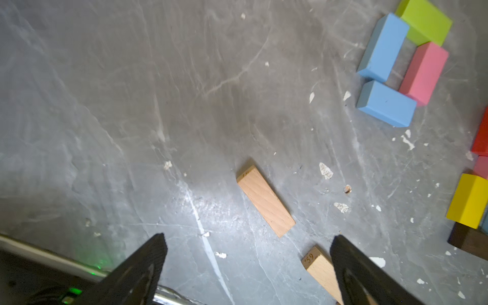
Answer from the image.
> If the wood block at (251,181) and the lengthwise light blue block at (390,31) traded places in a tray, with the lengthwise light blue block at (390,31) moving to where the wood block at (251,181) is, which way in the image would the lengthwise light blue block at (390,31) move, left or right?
Left
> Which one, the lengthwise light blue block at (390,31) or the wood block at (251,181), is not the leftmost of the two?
The lengthwise light blue block
